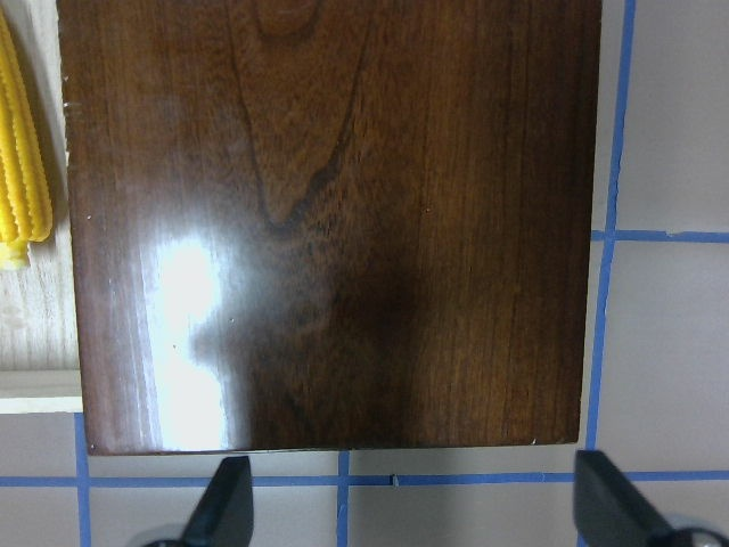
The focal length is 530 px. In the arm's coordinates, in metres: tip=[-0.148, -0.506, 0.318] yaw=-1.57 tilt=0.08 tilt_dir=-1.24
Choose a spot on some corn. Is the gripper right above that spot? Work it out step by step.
Corn: at (29, 185)
Where the gripper would land: (376, 363)
Error right in the image: about -0.246 m
Error up in the image: about 0.109 m
Image right, in the arm's axes = (cos(yaw), sin(yaw)) = (cos(-1.57), sin(-1.57)) = (0.001, -1.000)
Image up, in the arm's axes = (-sin(yaw), cos(yaw)) = (1.000, 0.001)
Move = error right * image right + error up * image up = -0.246 * (0.001, -1.000) + 0.109 * (1.000, 0.001) = (0.109, 0.246) m
Goal = tip + move = (-0.148, -0.506) + (0.109, 0.246) = (-0.039, -0.260) m
Distance to move = sqrt(0.109^2 + 0.246^2) = 0.269 m
Lined up (within 0.02 m)? 0.269 >= 0.02, so no
